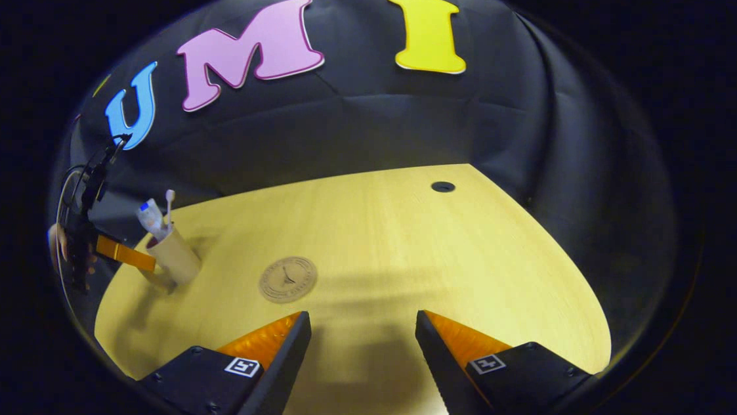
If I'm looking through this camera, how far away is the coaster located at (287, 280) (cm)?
27 centimeters
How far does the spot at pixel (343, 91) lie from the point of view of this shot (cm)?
41 centimeters
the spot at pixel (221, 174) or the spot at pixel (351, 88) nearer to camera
the spot at pixel (351, 88)
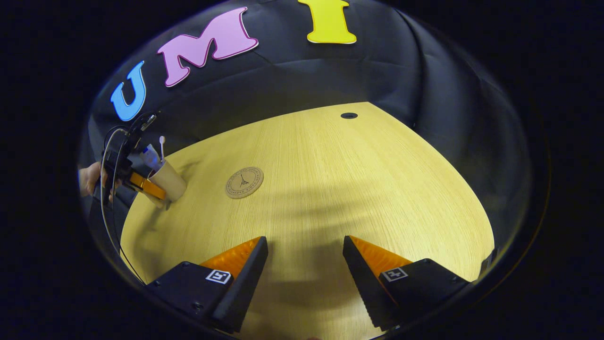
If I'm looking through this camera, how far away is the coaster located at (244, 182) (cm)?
31 centimeters
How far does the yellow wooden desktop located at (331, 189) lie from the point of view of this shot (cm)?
25 centimeters
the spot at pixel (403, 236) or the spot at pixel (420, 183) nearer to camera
the spot at pixel (403, 236)
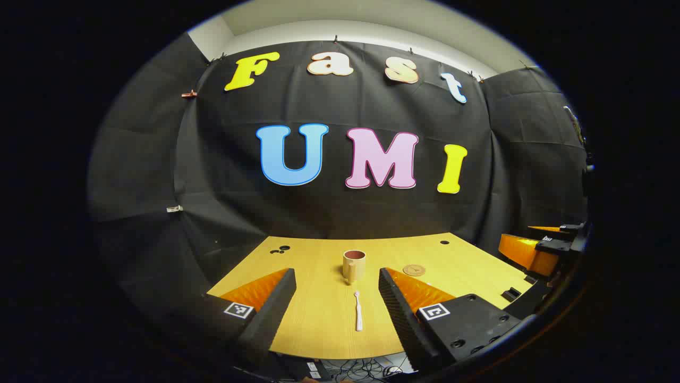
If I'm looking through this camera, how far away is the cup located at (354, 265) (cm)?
48 centimeters
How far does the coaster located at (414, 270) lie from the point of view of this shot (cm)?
54 centimeters
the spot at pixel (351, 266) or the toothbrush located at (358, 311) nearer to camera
the toothbrush located at (358, 311)
